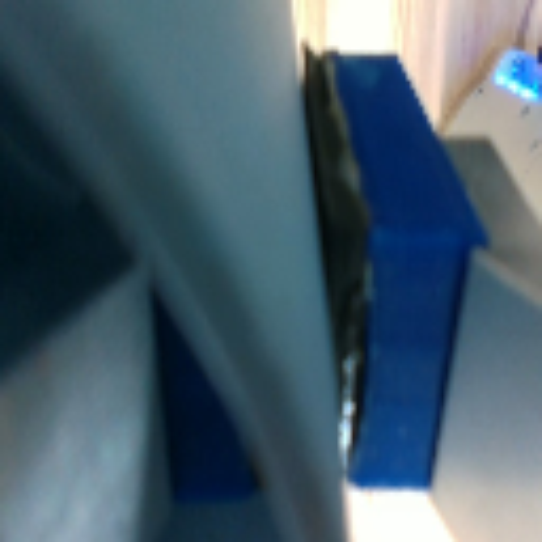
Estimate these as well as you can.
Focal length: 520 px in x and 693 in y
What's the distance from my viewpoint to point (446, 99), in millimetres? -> 652 mm
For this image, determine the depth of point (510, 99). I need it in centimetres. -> 65.5 cm
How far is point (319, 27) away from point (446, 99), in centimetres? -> 17.3 cm
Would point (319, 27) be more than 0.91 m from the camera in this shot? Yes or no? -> No
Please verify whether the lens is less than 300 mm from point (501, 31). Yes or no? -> No
